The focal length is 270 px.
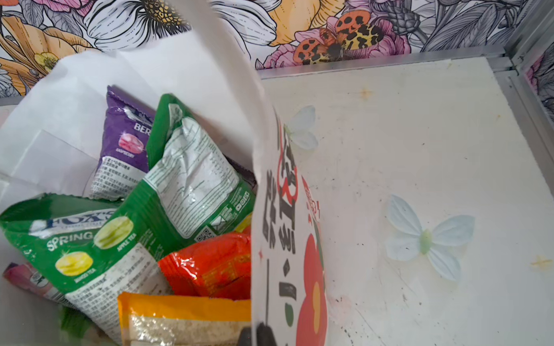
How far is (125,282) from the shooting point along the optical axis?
13.1 cm

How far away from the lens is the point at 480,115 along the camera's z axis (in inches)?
17.12

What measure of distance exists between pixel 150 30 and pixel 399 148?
1.447 ft

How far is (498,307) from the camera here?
31.5cm

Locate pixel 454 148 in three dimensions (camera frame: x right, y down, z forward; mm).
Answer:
(254, -32, 412)

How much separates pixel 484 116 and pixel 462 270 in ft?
0.755

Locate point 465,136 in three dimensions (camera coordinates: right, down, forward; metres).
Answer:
(0.273, -0.049, 0.420)

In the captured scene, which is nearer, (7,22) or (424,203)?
(424,203)

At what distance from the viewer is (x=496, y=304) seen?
12.49 inches

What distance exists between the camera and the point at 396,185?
38.9 cm

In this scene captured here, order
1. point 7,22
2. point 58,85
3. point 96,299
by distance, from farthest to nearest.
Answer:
point 7,22, point 58,85, point 96,299

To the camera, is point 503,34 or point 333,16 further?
point 503,34

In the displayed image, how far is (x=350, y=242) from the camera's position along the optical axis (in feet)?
1.167

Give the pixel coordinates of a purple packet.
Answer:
(125, 143)

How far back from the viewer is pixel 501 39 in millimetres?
516

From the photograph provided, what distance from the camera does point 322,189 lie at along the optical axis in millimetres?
392

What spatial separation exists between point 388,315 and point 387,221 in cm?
10.9

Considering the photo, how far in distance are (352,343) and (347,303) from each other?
0.039 m
